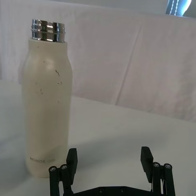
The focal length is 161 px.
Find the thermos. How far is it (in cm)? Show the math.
Pixel: (47, 106)
Edge pixels: (23, 98), (70, 98)
Span in the image = 70 - 23 = 47 px
Actual span ≈ 6.2 cm
Depth = focal length * actual span / span in the image = 161 * 6.2 / 47 = 21.2 cm
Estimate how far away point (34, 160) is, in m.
0.240
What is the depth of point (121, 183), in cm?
26.2
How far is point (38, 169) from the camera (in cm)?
24.5
